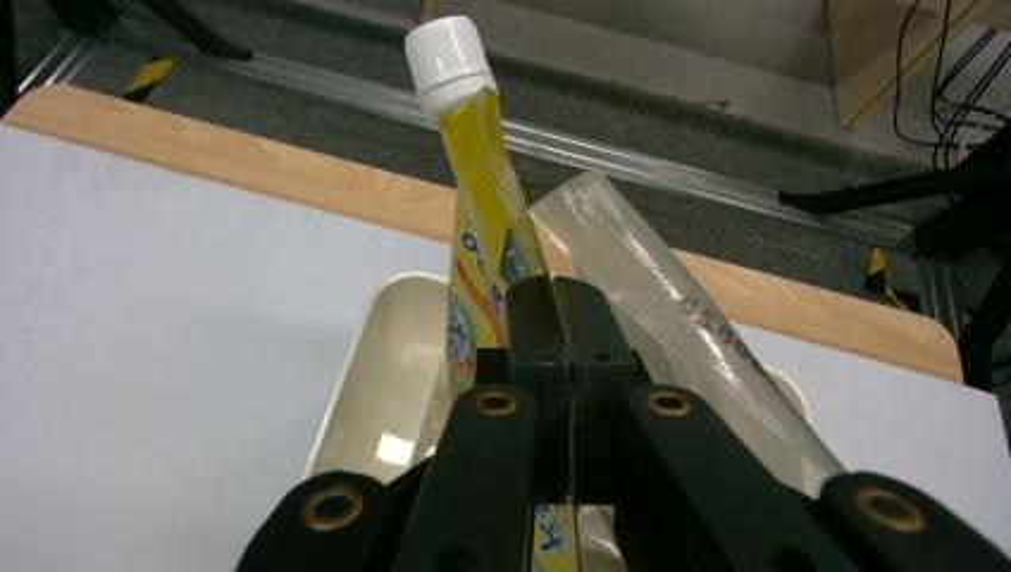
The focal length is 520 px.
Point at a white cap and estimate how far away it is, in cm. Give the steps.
Pixel: (451, 72)
Edges: (414, 77), (482, 54)
Size in pixels = sqrt((482 - 414)**2 + (77 - 54)**2) = 72 px
True size ~ 1.5 cm
Depth = focal length * true size / size in pixels = 520 * 1.5 / 72 = 10.8 cm
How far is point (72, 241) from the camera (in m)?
0.354
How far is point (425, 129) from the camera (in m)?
1.212
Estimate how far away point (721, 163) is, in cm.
127.4
